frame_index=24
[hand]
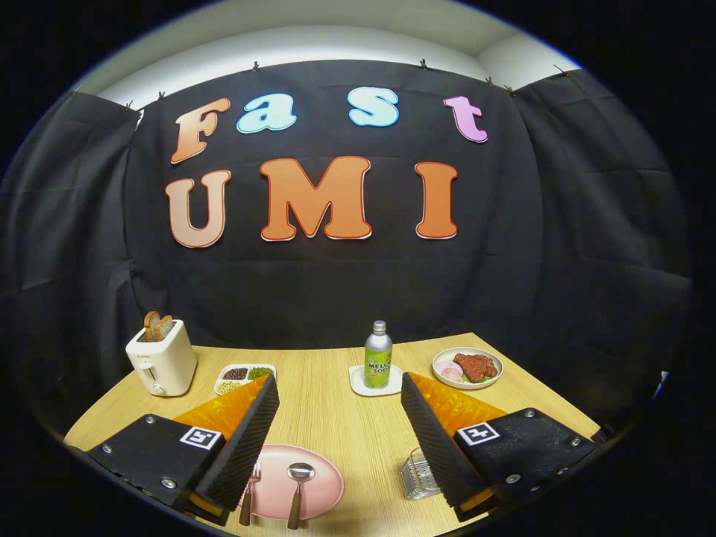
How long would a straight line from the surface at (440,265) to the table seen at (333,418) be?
roughly 65.6 centimeters
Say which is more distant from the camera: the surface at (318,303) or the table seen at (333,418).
The farther one is the surface at (318,303).
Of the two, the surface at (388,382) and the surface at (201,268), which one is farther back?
My answer is the surface at (201,268).
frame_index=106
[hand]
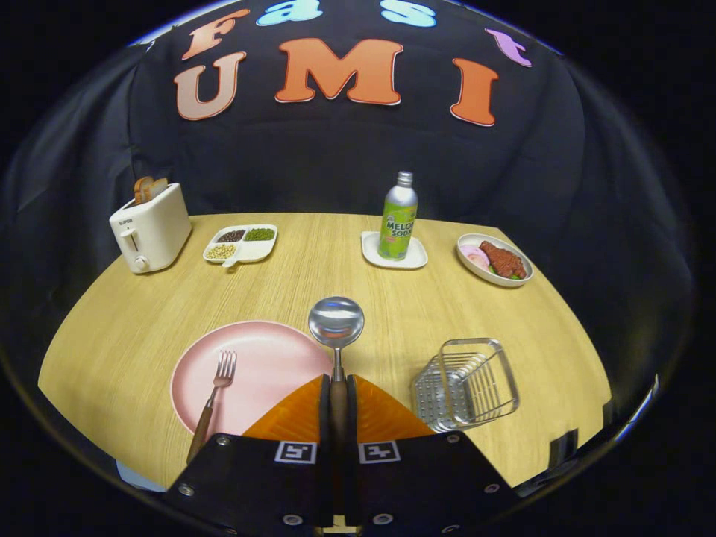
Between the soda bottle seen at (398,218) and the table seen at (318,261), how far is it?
Roughly 18.6 centimeters.
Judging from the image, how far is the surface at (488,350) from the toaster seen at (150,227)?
64.2 centimeters
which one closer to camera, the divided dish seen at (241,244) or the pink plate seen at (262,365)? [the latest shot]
The pink plate, it seems.
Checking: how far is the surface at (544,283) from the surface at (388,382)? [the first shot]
They're about 77.5 centimeters apart.
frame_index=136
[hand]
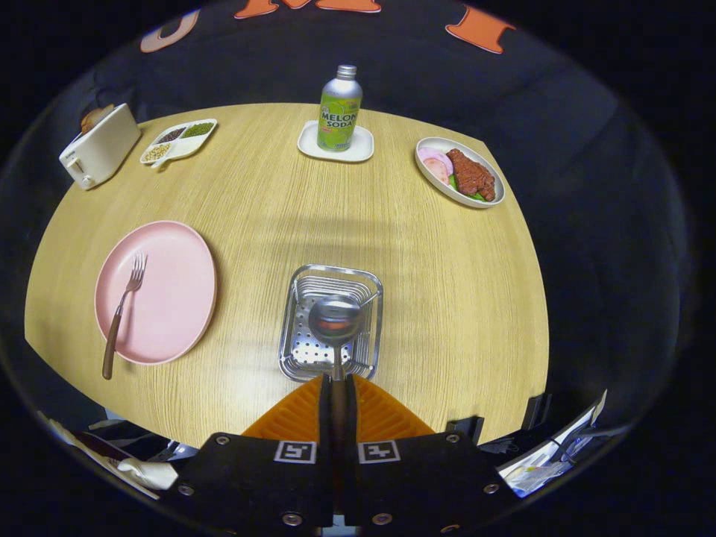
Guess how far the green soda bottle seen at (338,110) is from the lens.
Somewhere near 29.2 centimeters.
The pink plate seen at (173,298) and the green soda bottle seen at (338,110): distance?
Looks like 37.9 centimeters.
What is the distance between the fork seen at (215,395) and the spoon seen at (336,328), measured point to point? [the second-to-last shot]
About 19.4 centimeters apart.
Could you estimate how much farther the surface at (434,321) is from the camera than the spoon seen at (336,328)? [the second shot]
Looks like 20.5 centimeters.
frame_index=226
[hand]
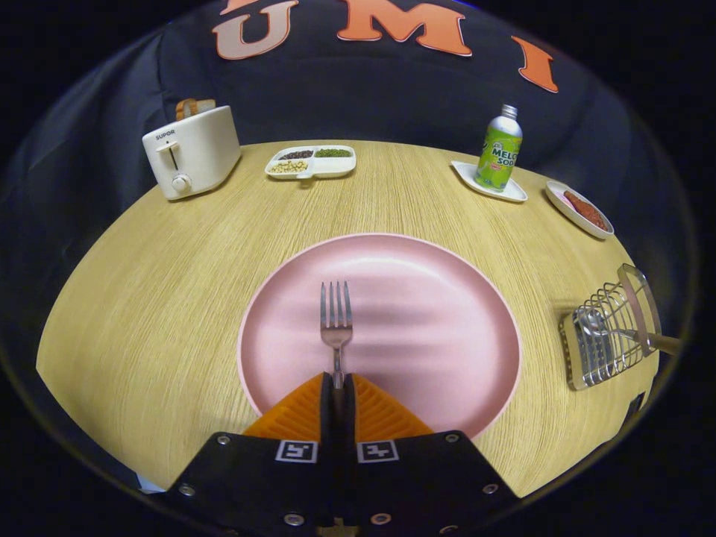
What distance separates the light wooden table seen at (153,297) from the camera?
Roughly 19.0 centimeters from the viewpoint.
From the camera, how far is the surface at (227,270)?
It's roughly 22.4 centimeters from the lens.
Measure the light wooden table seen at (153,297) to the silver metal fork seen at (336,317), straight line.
I get 20.0 centimeters.
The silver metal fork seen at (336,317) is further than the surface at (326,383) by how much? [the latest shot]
By about 6.2 centimeters.
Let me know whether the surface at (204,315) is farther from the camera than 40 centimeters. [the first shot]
Yep
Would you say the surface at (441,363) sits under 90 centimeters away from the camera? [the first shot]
Yep
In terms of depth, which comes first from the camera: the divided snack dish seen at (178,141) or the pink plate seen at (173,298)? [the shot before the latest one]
The pink plate is in front.
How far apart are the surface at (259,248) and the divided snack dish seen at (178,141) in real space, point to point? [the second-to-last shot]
Roughly 36.4 centimeters in a straight line.
